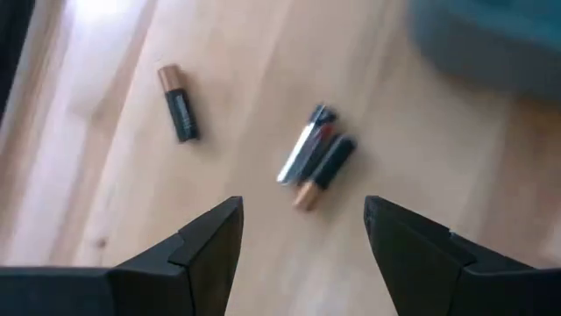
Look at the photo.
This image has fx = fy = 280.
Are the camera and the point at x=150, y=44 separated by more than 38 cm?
no

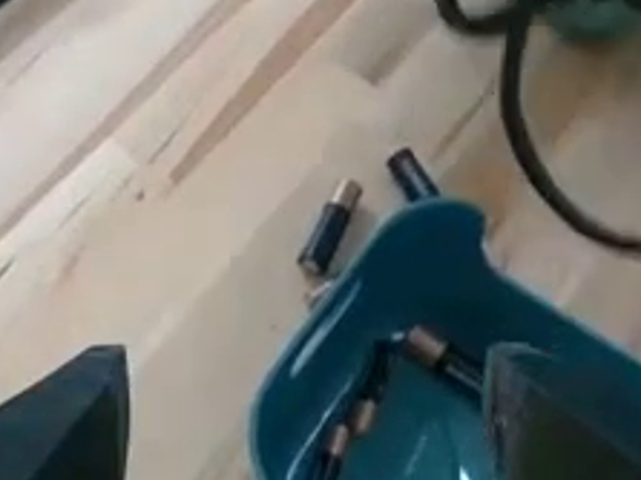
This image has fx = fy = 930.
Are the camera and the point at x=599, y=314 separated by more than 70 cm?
no

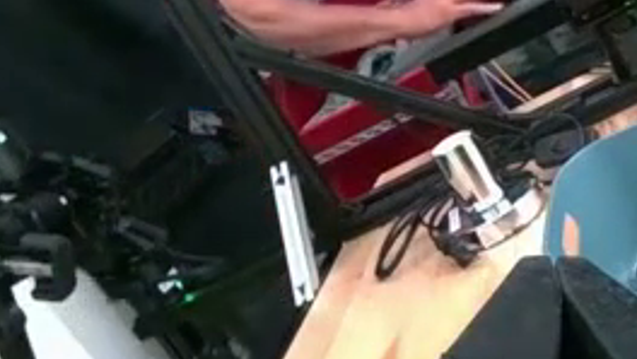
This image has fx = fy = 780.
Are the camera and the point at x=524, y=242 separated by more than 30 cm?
yes

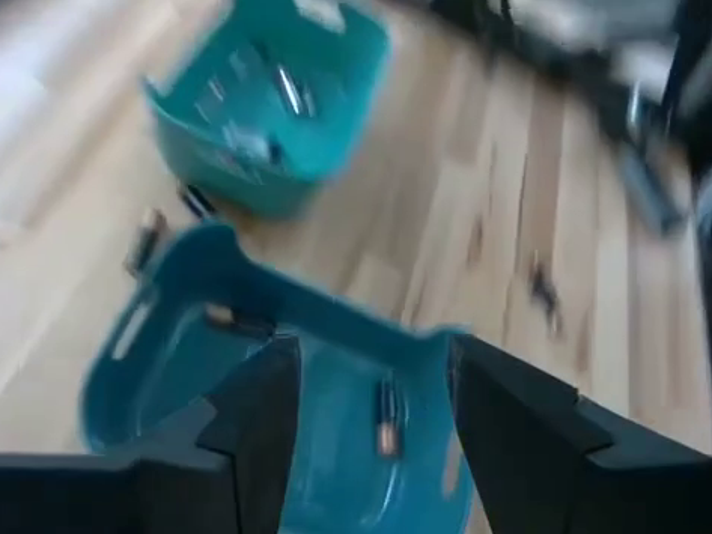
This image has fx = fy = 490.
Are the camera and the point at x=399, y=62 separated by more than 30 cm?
yes

